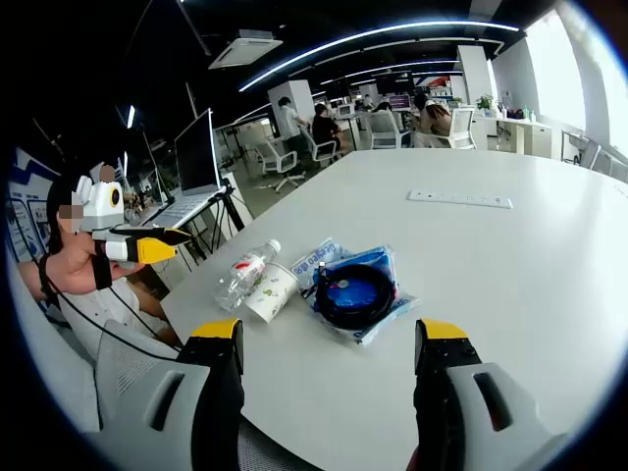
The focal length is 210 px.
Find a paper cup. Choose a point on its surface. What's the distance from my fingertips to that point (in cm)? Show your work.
Where the fingertips would meet: pixel (341, 314), depth: about 12.8 cm
Paper cup: pixel (273, 291), depth: about 28.7 cm
Forward = object depth - fingertip depth = 28.7 - 12.8 = 15.9 cm
Right of the fingertips: about -8.5 cm
Down from the fingertips: about 3.5 cm
Total distance = sqrt(forward^2 + right^2 + down^2) = sqrt(15.9^2 + (-8.5)^2 + 3.5^2) = 18.4 cm
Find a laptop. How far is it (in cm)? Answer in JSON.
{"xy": [195, 157], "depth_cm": 54.4}
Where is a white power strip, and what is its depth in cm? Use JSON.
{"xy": [459, 199], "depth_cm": 44.0}
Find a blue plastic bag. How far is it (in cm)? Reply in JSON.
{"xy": [379, 260], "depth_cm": 30.0}
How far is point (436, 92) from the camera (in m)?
4.205
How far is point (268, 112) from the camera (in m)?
4.838
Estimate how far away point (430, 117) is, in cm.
195.6
